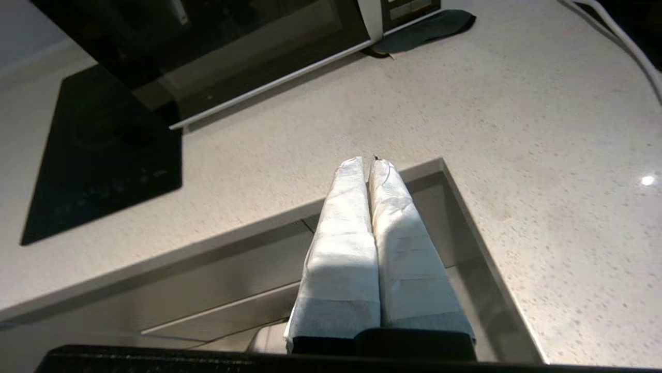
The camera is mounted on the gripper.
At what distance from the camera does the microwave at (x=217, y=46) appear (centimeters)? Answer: The depth is 46.9 cm.
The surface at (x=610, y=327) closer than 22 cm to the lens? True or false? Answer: False
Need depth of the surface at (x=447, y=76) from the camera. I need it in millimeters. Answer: Close to 497 mm.
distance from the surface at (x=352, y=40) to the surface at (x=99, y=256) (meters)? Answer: The distance is about 0.520 m.
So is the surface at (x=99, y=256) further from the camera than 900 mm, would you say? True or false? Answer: False
